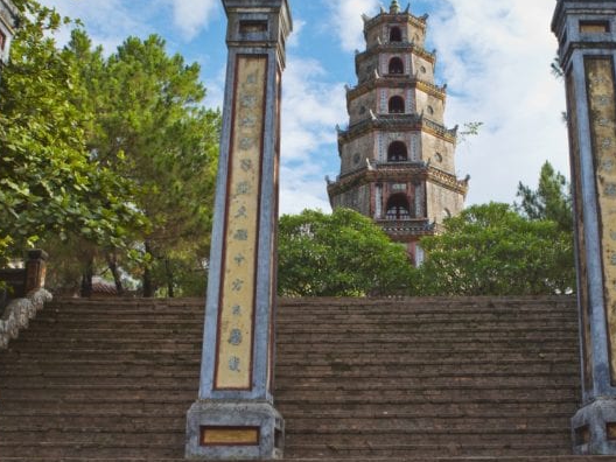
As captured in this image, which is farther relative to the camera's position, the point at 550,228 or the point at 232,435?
the point at 550,228

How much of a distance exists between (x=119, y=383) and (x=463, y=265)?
1486 centimetres

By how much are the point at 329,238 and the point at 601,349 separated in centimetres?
1623

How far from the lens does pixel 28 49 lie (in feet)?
36.1

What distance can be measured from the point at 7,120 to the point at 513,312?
25.2 feet

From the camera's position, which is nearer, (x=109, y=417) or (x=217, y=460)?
(x=217, y=460)

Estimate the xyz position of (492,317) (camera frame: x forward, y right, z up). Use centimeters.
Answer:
(1154, 286, -134)

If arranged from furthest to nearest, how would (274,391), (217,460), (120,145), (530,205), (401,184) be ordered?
(401,184) → (530,205) → (120,145) → (274,391) → (217,460)

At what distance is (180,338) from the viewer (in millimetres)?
11219

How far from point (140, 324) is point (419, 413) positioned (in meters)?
4.99

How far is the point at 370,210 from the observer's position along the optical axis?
3159cm

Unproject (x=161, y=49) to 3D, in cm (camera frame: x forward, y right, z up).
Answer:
(2027, -372, 466)

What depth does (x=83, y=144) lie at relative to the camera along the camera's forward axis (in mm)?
11660

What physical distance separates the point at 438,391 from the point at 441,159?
24612mm

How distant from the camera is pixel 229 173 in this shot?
331 inches

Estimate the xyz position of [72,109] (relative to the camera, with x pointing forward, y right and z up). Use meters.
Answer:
(11.20, -3.29, 1.71)

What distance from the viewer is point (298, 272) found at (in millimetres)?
22279

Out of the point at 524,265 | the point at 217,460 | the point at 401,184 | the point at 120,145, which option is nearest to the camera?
the point at 217,460

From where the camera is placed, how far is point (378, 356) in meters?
10.3

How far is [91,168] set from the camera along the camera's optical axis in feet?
35.3

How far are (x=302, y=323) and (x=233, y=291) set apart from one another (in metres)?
3.72

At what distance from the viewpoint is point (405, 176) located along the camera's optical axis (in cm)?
3168

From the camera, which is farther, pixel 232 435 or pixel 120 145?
pixel 120 145
